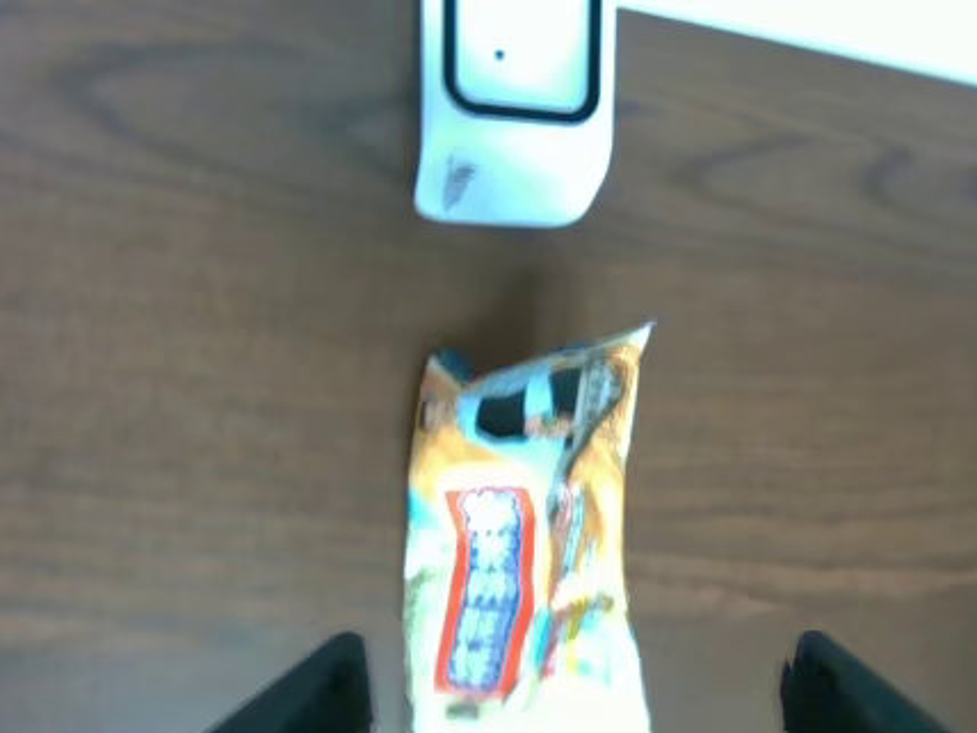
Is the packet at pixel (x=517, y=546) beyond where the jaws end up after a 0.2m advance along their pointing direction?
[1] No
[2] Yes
[1] No
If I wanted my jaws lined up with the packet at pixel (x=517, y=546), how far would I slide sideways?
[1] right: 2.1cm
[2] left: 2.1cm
[2] left: 2.1cm
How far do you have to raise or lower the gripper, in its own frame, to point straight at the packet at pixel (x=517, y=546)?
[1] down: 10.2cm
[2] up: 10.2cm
[1] down: 10.2cm
